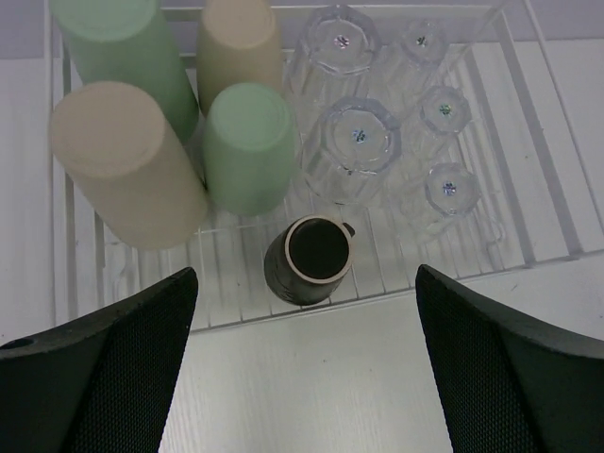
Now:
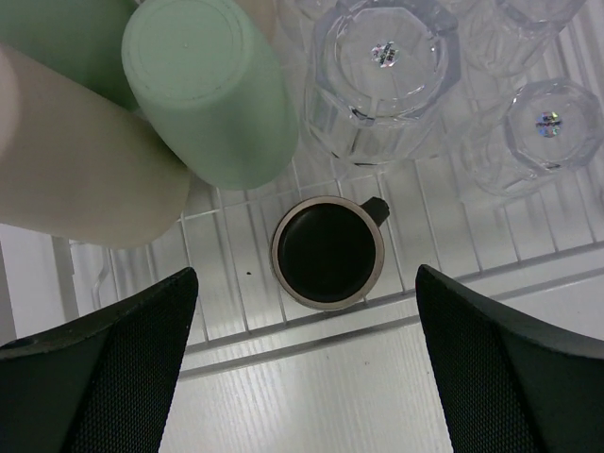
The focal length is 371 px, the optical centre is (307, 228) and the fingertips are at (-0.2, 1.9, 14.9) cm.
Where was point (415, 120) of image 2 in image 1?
[375, 175]
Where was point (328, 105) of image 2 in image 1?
[325, 160]
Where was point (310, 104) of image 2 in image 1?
[308, 161]
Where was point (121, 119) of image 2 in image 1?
[186, 150]
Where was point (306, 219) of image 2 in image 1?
[307, 227]
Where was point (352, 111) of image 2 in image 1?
[339, 165]
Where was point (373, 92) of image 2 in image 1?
[351, 156]
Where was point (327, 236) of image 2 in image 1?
[319, 238]
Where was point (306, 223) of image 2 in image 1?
[307, 229]
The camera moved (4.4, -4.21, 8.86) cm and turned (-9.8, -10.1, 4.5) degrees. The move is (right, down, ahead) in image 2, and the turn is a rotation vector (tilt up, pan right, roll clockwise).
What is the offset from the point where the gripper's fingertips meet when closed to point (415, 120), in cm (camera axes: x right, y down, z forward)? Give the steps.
In image 1: (375, 175)
Lens distortion: small
Without the rotation = (375, 175) rotated by (9.8, 10.1, -4.5) degrees = (443, 95)
Disparity in x = 443 - 415 = 28 px
Pixels from centre = 443 - 307 = 136 px
Depth = (focal length * move right - pixels from centre * move ahead) / disparity = (371 * 4.4 - 136 * 8.86) / 28 = (1632.4 - 1204.96) / 28 = 427.44 / 28 = 15.3 cm
Right of the camera = (x - centre x) * depth / focal length = (415 - 307) * 15.3 / 371 = 4.5 cm
Down from the camera = (y - centre y) * depth / focal length = (120 - 228) * 15.3 / 371 = -4.5 cm
Offset = (right, down, depth) - fingertips = (4.5, -4.5, 15.3) - (-0.2, 1.9, 14.9) = (4.7, -6.4, 0.4) cm
Would closing now pinch that exact spot? no
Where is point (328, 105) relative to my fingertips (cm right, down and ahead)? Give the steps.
In image 1: (325, 160)
Lens distortion: small
Without the rotation = (325, 160) rotated by (9.8, 10.1, -4.5) degrees = (386, 85)
Disparity in x = 386 - 328 = 58 px
Pixels from centre = 386 - 307 = 79 px
Depth = (focal length * move right - pixels from centre * move ahead) / disparity = (371 * 4.4 - 79 * 8.86) / 58 = (1632.4 - 699.94) / 58 = 932.46 / 58 = 16.1 cm
Right of the camera = (x - centre x) * depth / focal length = (328 - 307) * 16.1 / 371 = 0.9 cm
Down from the camera = (y - centre y) * depth / focal length = (105 - 228) * 16.1 / 371 = -5.3 cm
Offset = (right, down, depth) - fingertips = (0.9, -5.3, 16.1) - (-0.2, 1.9, 14.9) = (1.1, -7.2, 1.2) cm
Would closing now pinch that exact spot? no
